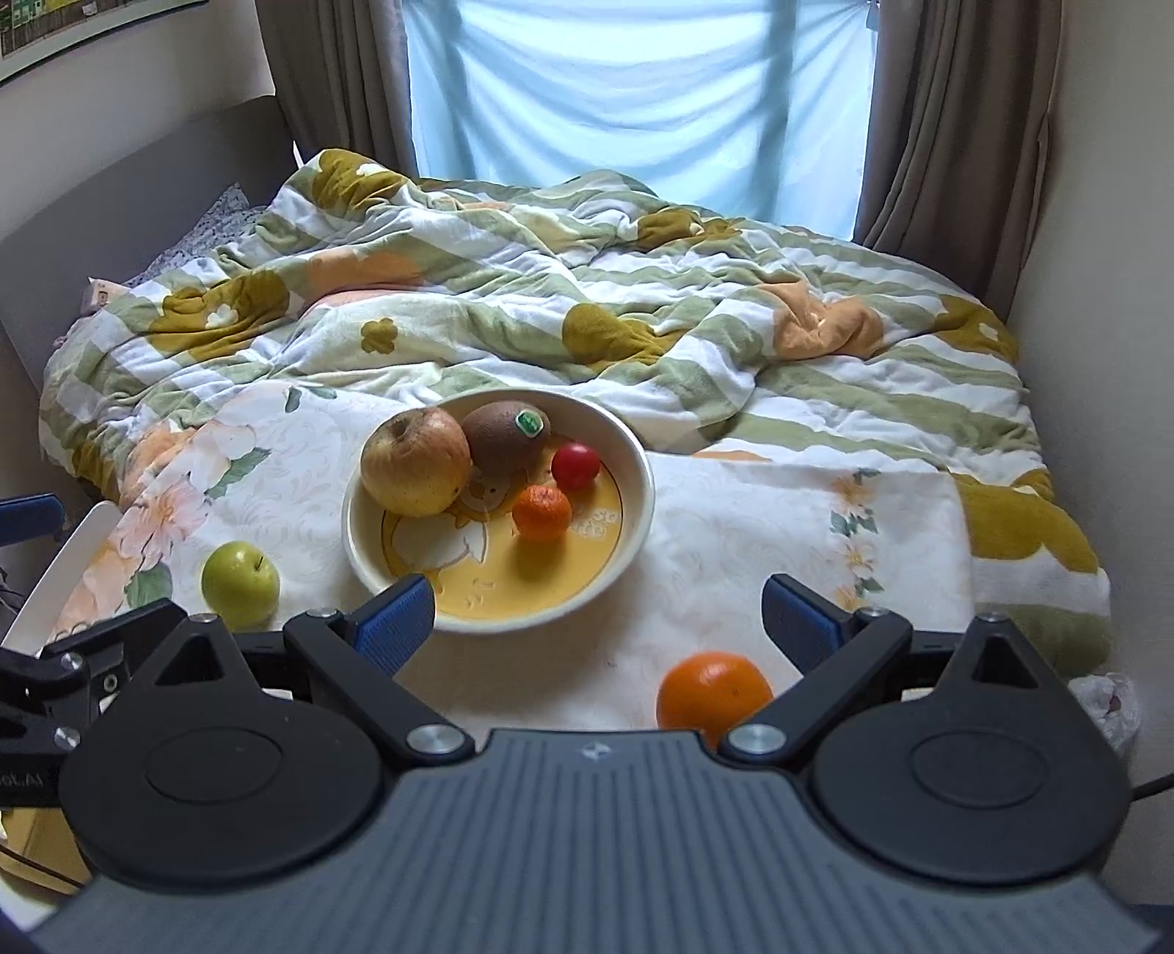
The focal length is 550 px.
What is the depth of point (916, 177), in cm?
98.0
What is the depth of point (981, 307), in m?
0.892
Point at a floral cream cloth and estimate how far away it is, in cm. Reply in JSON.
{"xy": [266, 472], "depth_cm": 38.9}
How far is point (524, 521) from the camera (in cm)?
31.9
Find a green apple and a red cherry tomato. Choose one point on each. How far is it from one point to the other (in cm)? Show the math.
Green apple: at (238, 581), depth ~ 26.9 cm
Red cherry tomato: at (572, 465), depth ~ 35.2 cm
Gap across the image ~ 20.9 cm
Depth gap = 35.2 - 26.9 = 8.3 cm
Total distance = sqrt(gap across the image**2 + depth gap**2) = sqrt(20.9**2 + 8.3**2) = 22.5 cm
